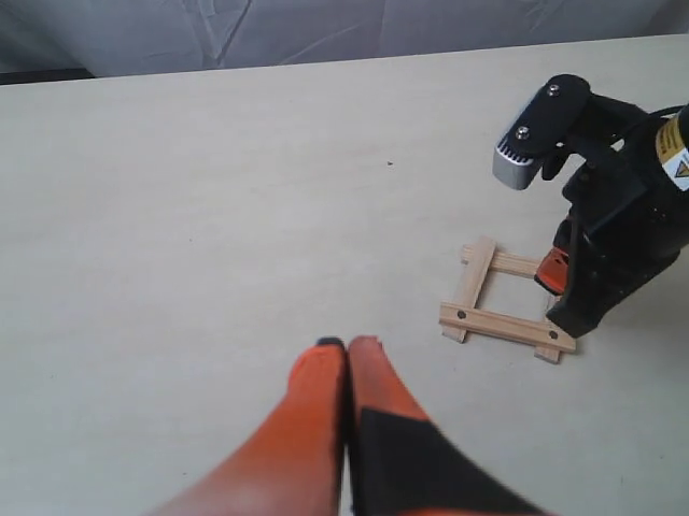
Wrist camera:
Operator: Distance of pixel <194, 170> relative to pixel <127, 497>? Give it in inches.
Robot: 12.0
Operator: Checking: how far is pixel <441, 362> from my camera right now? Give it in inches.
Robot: 16.7
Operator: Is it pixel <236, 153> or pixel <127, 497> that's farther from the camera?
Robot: pixel <236, 153>
